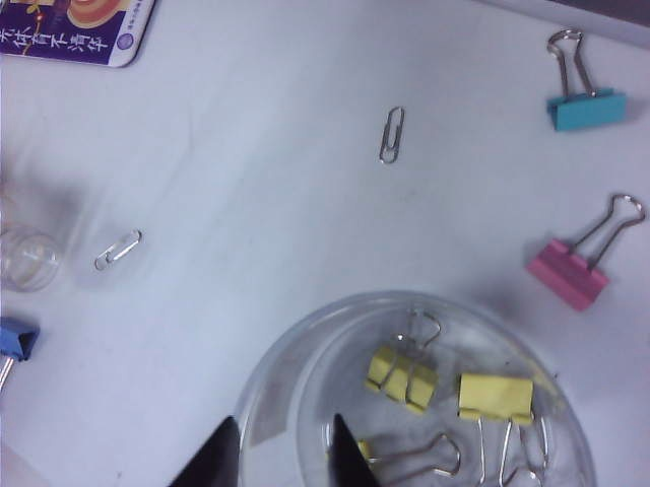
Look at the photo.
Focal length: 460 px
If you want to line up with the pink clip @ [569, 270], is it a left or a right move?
right
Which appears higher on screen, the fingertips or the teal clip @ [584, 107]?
the teal clip @ [584, 107]
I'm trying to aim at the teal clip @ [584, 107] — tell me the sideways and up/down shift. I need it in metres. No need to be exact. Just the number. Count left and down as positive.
-0.11, -0.03
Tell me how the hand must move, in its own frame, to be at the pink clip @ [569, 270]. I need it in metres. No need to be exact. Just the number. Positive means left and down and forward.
-0.10, +0.02, +0.09
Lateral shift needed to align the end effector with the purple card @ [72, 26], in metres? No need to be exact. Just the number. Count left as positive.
+0.15
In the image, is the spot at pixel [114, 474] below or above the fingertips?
below
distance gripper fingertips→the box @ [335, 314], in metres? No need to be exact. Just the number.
0.11
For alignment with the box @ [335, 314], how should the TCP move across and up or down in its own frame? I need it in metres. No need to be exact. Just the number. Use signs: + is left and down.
-0.01, +0.05
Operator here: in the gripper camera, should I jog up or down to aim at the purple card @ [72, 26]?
up
